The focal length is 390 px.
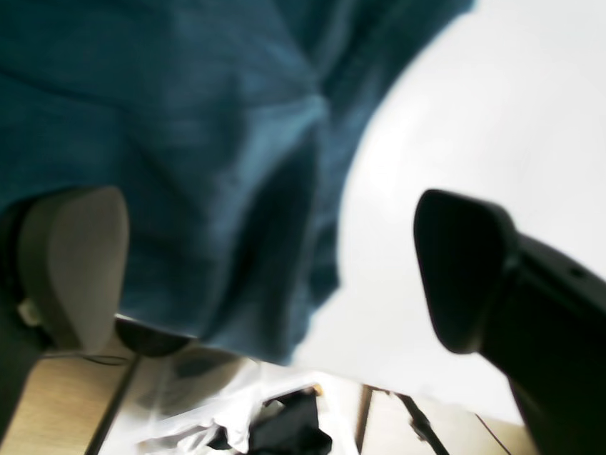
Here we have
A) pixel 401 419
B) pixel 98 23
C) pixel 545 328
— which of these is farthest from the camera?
pixel 401 419

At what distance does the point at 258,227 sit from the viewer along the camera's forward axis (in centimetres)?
19.2

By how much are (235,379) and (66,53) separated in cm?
78.7

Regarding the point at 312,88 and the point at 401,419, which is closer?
the point at 312,88

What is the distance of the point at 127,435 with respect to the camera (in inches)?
29.22

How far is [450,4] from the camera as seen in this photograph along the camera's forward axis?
186 millimetres

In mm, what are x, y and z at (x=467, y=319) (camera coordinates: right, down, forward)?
(31, 18, 78)

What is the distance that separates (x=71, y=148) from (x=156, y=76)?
0.049 metres

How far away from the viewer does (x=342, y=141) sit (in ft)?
0.634

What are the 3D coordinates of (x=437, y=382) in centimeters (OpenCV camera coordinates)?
(8.1, 9.4, 24.4)

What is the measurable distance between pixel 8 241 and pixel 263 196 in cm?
13.2

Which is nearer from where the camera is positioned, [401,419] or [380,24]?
[380,24]

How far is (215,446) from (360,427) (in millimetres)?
458

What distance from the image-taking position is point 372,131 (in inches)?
7.79

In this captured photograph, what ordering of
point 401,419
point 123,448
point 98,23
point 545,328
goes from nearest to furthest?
point 545,328
point 98,23
point 123,448
point 401,419

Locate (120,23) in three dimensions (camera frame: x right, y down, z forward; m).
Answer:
(-0.077, -0.086, 0.160)

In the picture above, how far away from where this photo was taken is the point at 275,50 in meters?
0.173

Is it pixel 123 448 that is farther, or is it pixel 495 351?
pixel 123 448

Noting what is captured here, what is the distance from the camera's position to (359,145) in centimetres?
19.8

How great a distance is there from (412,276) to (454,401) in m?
0.092

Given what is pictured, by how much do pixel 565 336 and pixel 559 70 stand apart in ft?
0.627

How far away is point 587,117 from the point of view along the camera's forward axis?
213 mm

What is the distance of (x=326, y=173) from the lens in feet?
0.632
